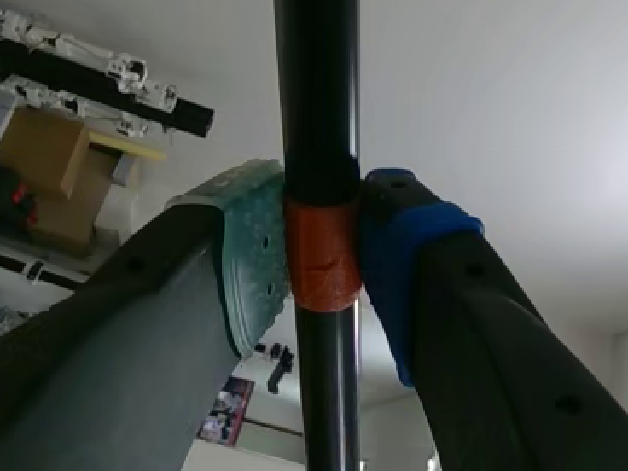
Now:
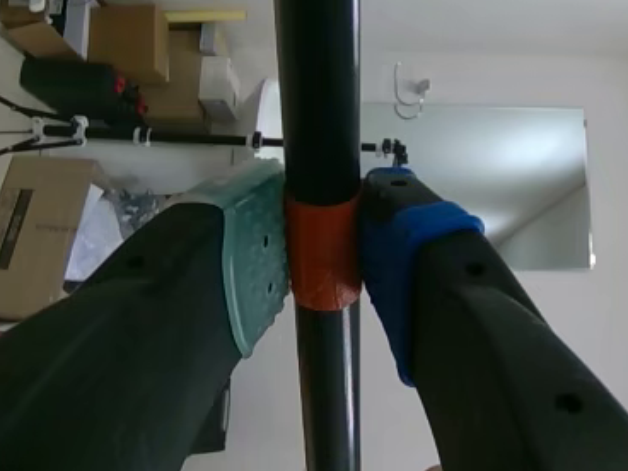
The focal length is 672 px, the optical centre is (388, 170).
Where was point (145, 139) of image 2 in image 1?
[35, 275]
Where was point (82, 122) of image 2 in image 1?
out of view
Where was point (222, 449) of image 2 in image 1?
out of view
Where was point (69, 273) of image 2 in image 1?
out of view
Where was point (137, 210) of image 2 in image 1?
out of view
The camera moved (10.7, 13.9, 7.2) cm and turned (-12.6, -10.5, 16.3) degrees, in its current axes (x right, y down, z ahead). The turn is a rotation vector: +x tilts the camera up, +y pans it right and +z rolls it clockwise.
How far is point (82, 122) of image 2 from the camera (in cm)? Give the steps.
In image 1: out of view, so can't triangulate
Depth ~ 149.0 cm
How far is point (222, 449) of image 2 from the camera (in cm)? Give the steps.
In image 1: out of view, so can't triangulate
Depth ~ 217.7 cm
